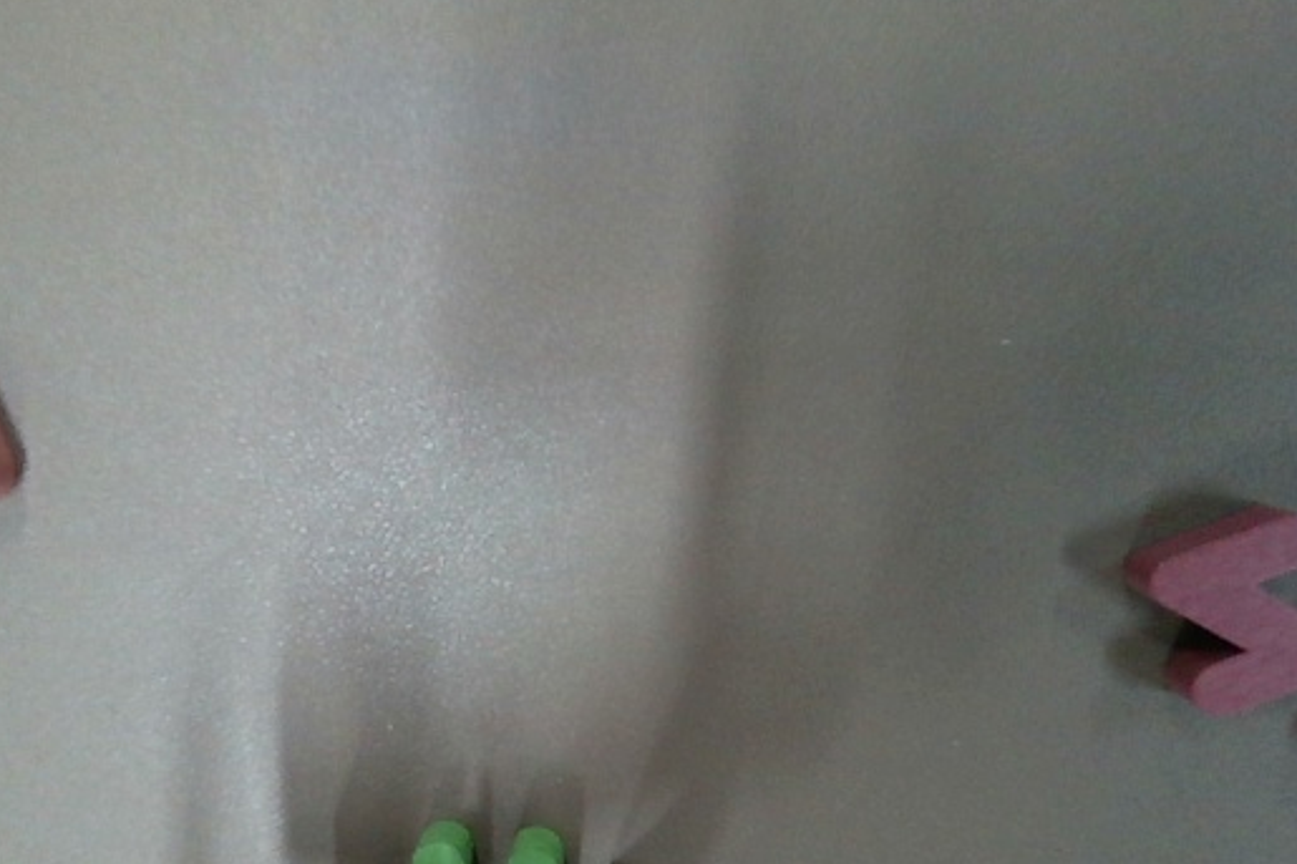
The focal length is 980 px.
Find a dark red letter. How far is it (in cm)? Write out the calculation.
Position in the image: (1237, 610)
Edges: (1211, 522), (1269, 701)
Span in pixels = sqrt((1269 - 1211)^2 + (701 - 522)^2) = 188 px
Physical span ≈ 2.6 cm
Distance = focal length * physical span / span in pixels = 980 * 2.6 / 188 = 13.6 cm
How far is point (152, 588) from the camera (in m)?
0.152
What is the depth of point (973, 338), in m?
0.135
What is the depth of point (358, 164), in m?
0.139
